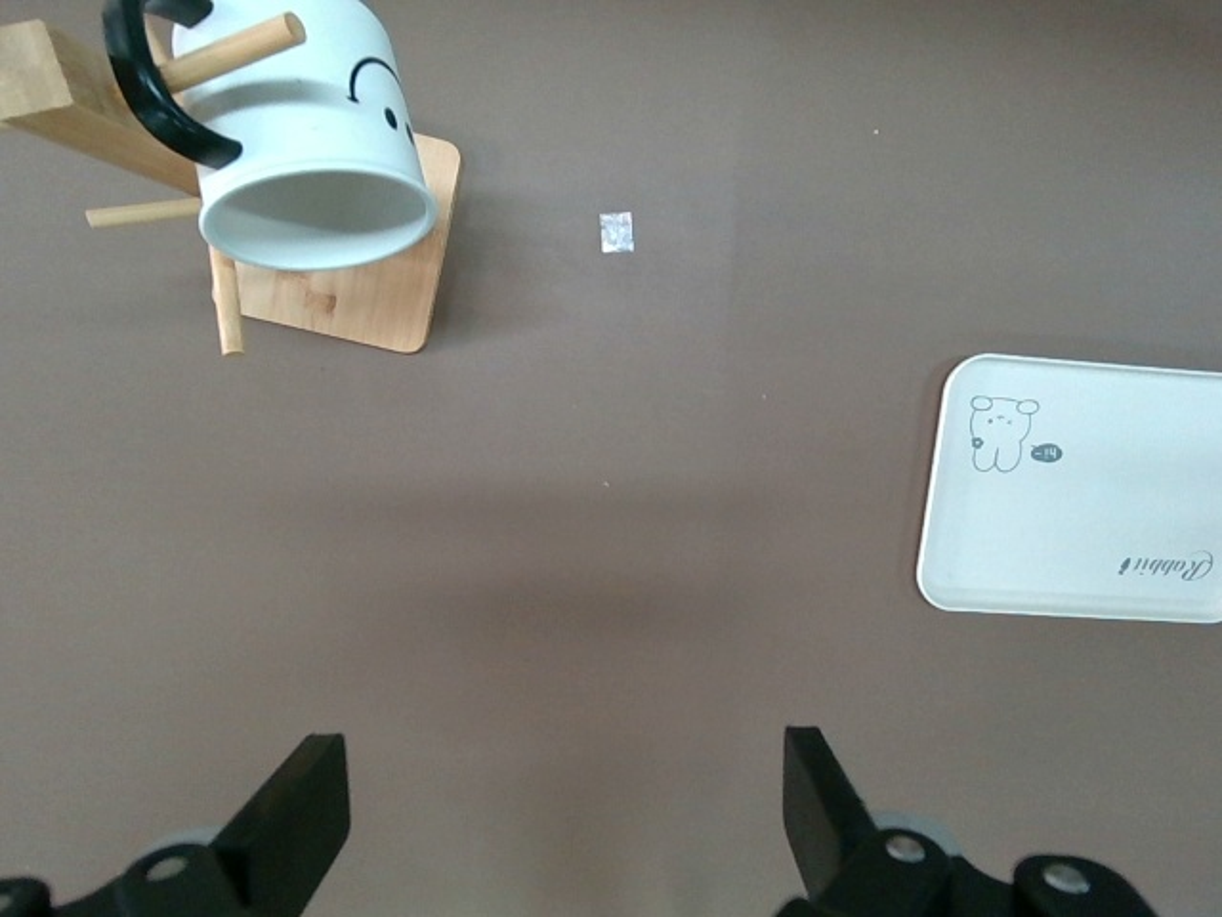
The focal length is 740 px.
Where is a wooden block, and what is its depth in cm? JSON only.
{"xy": [375, 304], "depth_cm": 56.6}
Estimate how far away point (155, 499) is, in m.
0.587
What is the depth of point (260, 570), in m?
0.602
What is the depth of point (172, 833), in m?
0.636
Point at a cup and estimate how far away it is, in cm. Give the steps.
Position in the image: (298, 138)
Endpoints: (175, 149), (401, 85)
Size in the image = √((401 − 175)² + (149 − 85)²) = 235 px
Actual size ≈ 9.5 cm
Distance = focal length × actual size / size in the image = 740 × 9.5 / 235 = 29.9 cm
